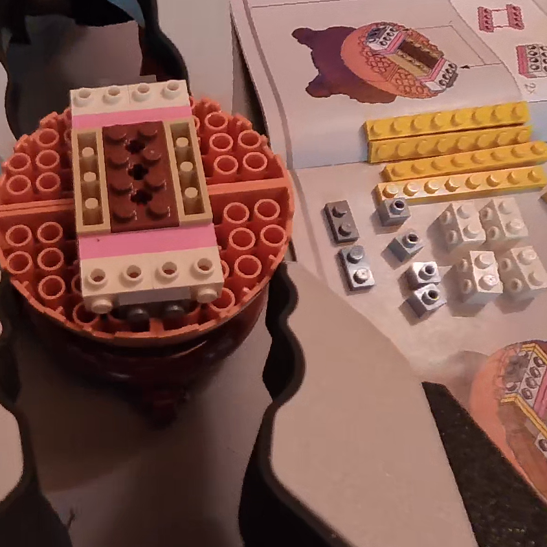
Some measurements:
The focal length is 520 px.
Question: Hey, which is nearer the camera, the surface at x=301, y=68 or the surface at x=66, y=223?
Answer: The surface at x=66, y=223.

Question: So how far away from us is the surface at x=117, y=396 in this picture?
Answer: 16.0 cm.

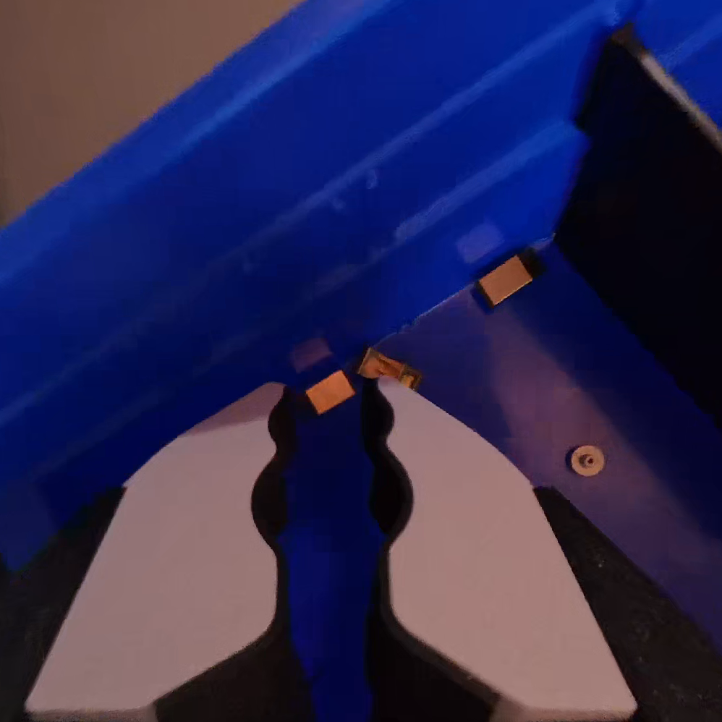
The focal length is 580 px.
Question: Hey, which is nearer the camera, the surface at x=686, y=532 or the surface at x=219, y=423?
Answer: The surface at x=219, y=423.

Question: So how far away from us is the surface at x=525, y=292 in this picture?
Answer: 16.2 cm.

